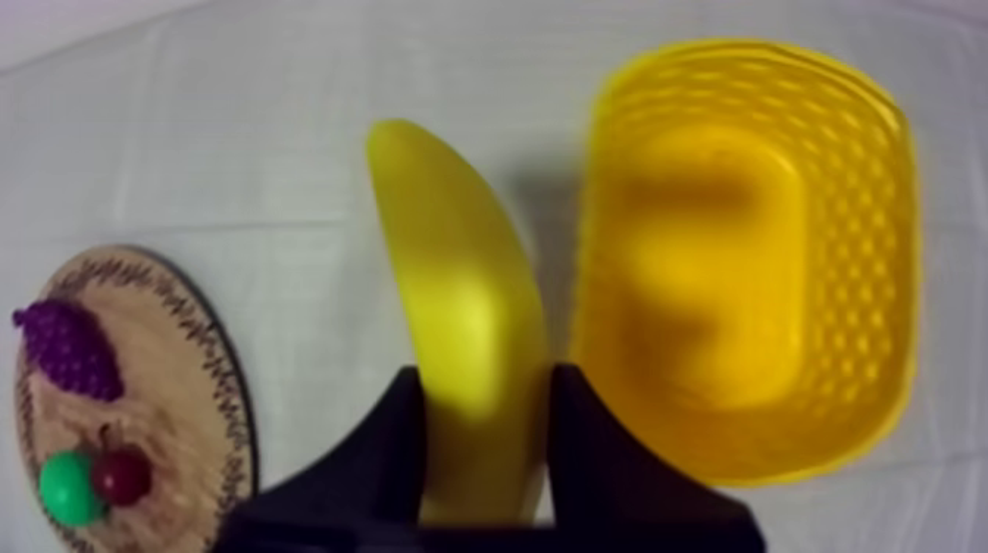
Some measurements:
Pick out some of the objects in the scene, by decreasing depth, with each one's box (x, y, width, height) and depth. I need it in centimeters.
- round wooden board: [16, 247, 241, 306]; 37.2 cm
- purple toy grapes: [13, 299, 111, 103]; 34.7 cm
- red toy cherry: [90, 449, 61, 57]; 34.6 cm
- yellow plastic basket: [570, 41, 349, 444]; 33.6 cm
- green toy fruit: [38, 452, 68, 75]; 33.0 cm

